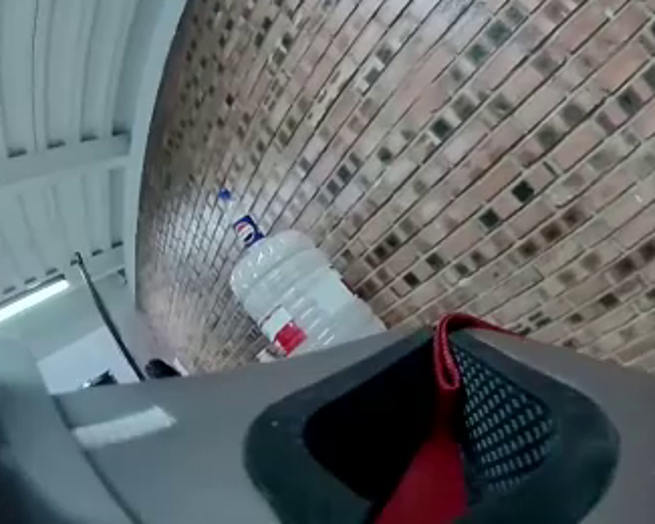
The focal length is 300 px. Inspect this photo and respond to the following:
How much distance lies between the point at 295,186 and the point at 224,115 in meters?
0.44

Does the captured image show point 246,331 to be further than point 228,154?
Yes

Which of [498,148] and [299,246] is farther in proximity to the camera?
[299,246]

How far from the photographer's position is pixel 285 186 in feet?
3.48

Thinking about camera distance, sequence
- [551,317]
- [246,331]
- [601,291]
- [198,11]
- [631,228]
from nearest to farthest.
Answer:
[631,228] → [601,291] → [551,317] → [198,11] → [246,331]

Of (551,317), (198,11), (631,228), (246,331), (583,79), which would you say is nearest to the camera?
(583,79)

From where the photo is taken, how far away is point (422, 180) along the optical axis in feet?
2.36

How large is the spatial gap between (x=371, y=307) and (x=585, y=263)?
674mm

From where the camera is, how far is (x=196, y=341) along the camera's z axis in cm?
249.2

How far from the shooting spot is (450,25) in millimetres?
498

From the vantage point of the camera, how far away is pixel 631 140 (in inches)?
14.22

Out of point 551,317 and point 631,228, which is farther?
point 551,317

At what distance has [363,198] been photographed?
0.86 m

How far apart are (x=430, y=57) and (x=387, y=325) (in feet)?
2.71

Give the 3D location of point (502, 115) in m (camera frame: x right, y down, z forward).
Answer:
(0.358, -0.304, 0.518)

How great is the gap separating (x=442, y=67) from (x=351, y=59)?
26.1cm

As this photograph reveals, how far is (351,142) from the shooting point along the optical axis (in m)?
0.81

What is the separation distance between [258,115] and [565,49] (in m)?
0.95

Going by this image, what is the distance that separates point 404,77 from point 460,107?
164mm

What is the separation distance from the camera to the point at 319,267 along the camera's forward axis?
807 millimetres

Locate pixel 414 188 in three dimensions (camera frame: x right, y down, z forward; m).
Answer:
(0.214, -0.184, 0.744)

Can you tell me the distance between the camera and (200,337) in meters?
2.37

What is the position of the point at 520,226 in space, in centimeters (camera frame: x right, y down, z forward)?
(43.6, -6.5, 60.5)
